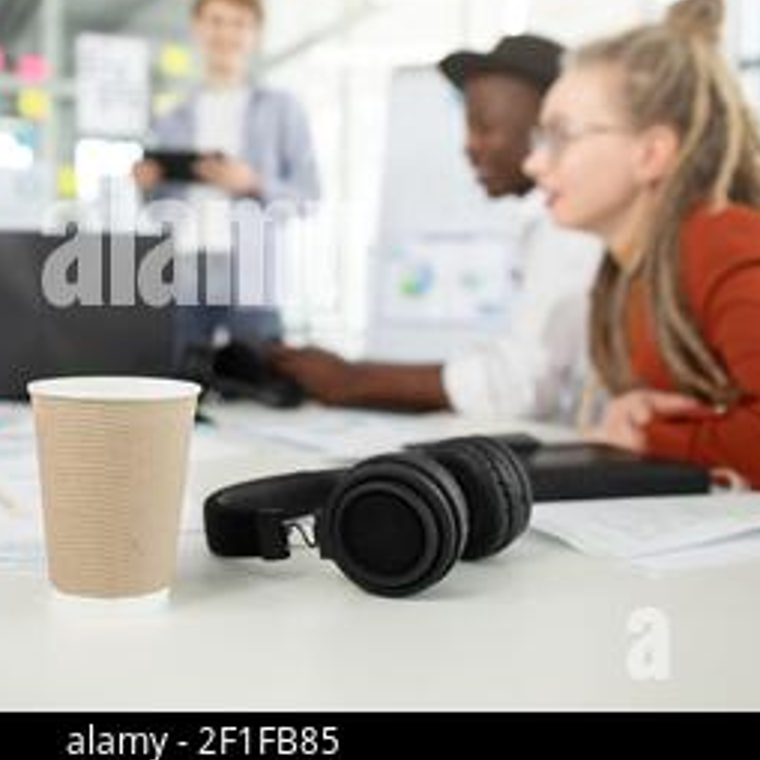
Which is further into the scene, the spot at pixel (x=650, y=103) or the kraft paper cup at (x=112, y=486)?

the spot at pixel (x=650, y=103)

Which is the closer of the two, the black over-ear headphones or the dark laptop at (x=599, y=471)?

the black over-ear headphones

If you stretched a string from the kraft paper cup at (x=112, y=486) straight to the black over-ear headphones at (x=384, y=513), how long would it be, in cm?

16.4 centimeters

